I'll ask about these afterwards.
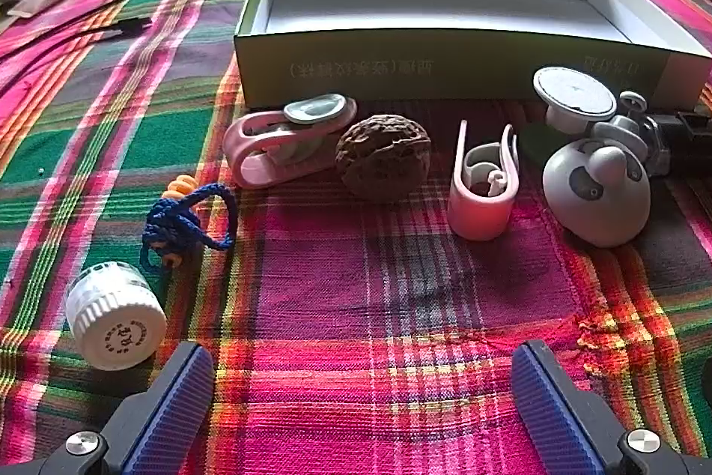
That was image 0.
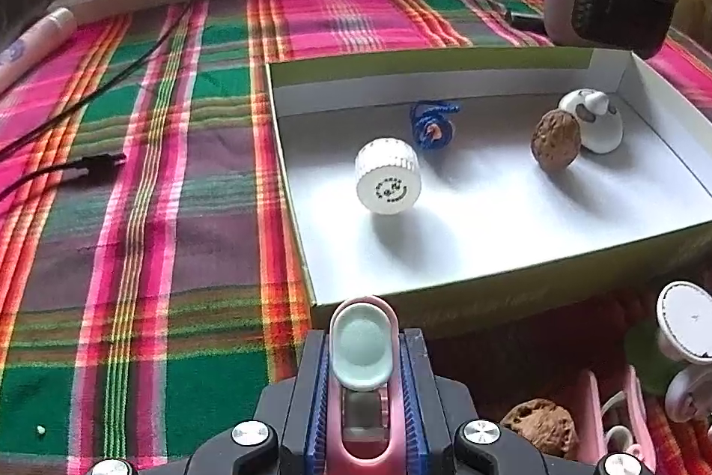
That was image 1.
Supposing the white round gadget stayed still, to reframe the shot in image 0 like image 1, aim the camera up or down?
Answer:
Down
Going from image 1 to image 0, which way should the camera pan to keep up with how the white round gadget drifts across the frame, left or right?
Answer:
Left
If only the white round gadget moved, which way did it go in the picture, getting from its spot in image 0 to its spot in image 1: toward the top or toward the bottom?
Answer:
Toward the top
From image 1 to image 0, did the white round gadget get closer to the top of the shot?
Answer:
No
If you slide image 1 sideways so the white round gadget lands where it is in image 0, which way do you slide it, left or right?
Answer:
Left
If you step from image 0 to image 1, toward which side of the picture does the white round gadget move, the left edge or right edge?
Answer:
Right edge
